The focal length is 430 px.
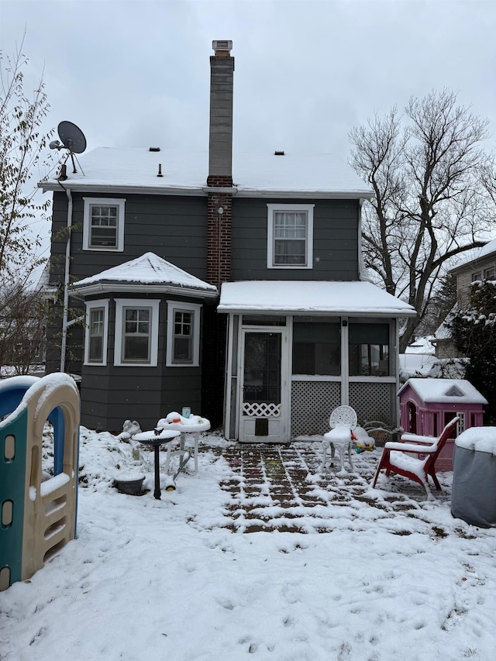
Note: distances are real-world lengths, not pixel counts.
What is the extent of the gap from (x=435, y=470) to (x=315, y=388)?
2814 mm

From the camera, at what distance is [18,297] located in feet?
19.9

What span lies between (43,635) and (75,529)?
1.28m

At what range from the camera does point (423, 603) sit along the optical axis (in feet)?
9.90

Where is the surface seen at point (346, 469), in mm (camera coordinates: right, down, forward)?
(1512, 2151, 6680)

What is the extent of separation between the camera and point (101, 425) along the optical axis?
8.75 metres

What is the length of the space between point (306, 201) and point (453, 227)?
42.8 ft

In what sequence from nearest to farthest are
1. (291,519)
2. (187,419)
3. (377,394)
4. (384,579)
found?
(384,579) → (291,519) → (187,419) → (377,394)

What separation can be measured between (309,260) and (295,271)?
1.40 ft

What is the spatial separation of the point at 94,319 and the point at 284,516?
6.38 m

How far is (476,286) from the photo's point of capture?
8039 mm

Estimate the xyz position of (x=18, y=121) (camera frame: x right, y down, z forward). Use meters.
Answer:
(-2.99, -2.72, 5.63)

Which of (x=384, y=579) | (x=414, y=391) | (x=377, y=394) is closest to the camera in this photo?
(x=384, y=579)

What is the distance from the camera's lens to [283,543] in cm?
400

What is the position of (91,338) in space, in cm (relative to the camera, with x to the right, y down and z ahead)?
(-340, 17, 938)

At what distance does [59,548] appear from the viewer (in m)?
3.61

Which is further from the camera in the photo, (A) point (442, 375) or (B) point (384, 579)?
(A) point (442, 375)

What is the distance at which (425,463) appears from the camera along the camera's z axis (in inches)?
212

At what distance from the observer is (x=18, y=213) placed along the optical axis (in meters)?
5.51

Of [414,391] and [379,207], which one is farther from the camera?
[379,207]

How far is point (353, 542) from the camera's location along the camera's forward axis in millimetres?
4070

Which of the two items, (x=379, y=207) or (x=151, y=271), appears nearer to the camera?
(x=151, y=271)

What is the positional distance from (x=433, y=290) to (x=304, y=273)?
664 inches
